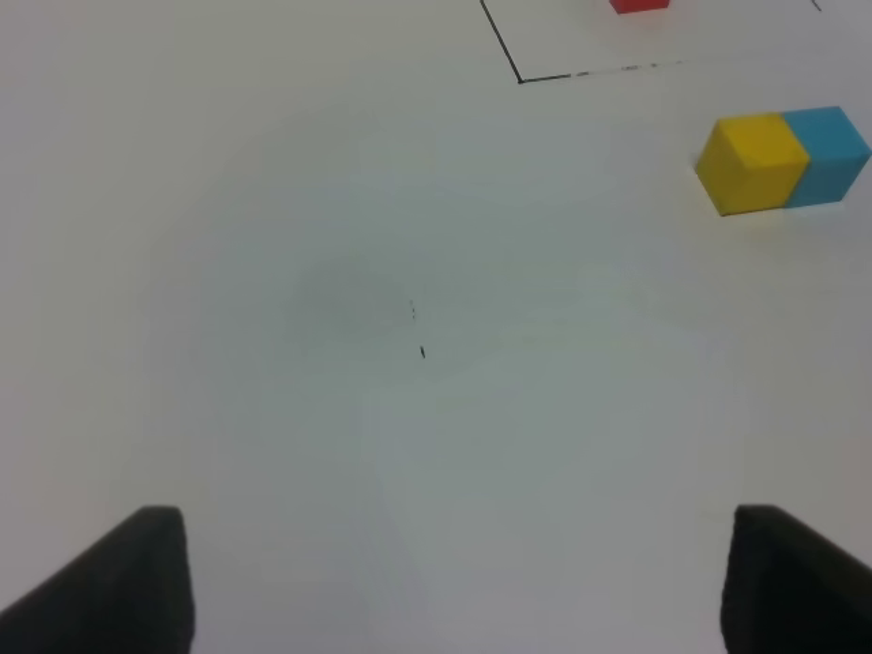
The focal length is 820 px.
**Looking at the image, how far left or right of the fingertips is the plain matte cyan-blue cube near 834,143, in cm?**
21.2 centimeters to the right, more or less.

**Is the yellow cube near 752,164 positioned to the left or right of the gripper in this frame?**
For the yellow cube near 752,164, it's right.

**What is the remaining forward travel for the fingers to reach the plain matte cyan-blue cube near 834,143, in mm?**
Looks like 355 millimeters.

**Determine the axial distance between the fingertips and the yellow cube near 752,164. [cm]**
About 34.0 centimeters.

